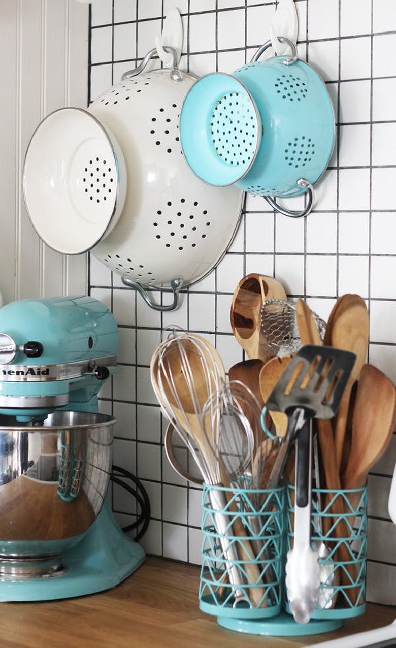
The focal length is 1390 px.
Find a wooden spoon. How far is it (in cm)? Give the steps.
Location: (329, 462)
Edge pixels: (300, 299), (353, 603)
Apparent span = sqrt((353 - 300)**2 + (603 - 299)**2) = 309 px
Actual span ~ 32.3 cm
Depth = focal length * actual span / apparent span = 1390 * 32.3 / 309 = 145.3 cm
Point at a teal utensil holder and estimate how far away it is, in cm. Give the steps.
Location: (269, 558)
Edge pixels: (202, 563), (365, 553)
Apparent span = sqrt((365 - 202)**2 + (563 - 553)**2) = 163 px
Actual span ~ 17.4 cm
Depth = focal length * actual span / apparent span = 1390 * 17.4 / 163 = 148.4 cm
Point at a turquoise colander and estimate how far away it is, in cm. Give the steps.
Location: (260, 128)
Edge pixels: (179, 124), (334, 131)
Apparent span = sqrt((334 - 179)**2 + (131 - 124)**2) = 155 px
Actual span ~ 17.2 cm
Depth = focal length * actual span / apparent span = 1390 * 17.2 / 155 = 154.2 cm
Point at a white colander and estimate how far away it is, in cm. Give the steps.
Location: (162, 189)
Edge pixels: (142, 61), (173, 305)
Apparent span = sqrt((173 - 142)**2 + (305 - 61)**2) = 246 px
Actual span ~ 29.4 cm
Depth = focal length * actual span / apparent span = 1390 * 29.4 / 246 = 166.1 cm
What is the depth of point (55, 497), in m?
1.559
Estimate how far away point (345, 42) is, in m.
1.575
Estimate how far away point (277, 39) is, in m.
1.600
